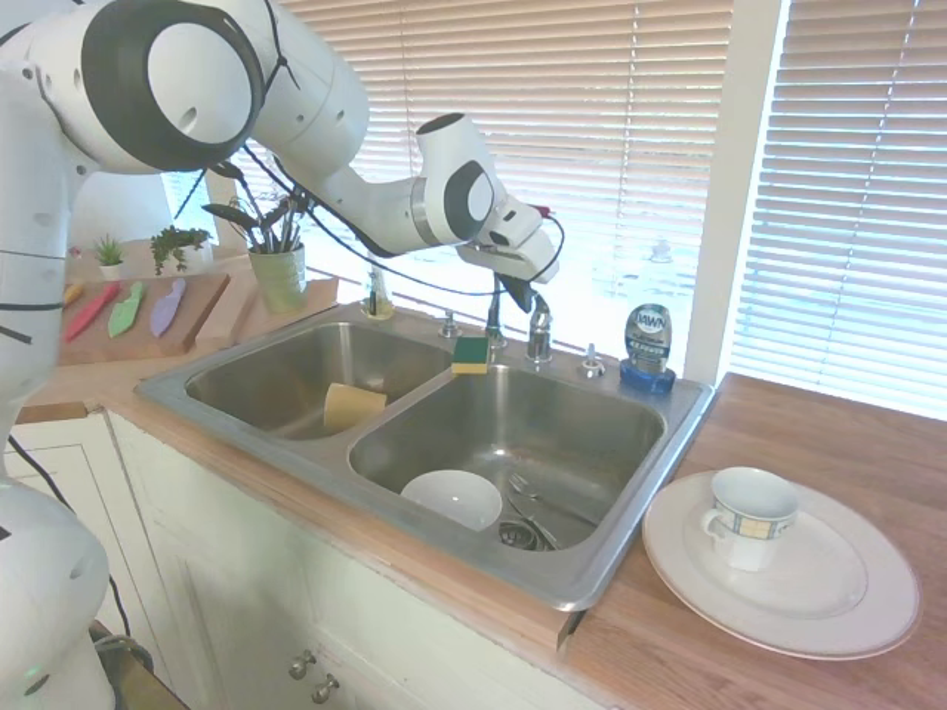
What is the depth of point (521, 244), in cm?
80.1
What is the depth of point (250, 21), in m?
0.43
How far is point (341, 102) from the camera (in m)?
0.51
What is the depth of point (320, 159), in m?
0.55
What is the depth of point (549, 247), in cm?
81.5
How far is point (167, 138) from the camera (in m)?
0.35
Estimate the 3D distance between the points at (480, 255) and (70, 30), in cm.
61.4
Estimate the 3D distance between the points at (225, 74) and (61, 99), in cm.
10.2
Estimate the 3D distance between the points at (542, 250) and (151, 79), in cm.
54.9
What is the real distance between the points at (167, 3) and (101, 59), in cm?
5.2
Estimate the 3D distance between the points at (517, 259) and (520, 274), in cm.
2.8
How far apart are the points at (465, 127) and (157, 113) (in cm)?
45.3
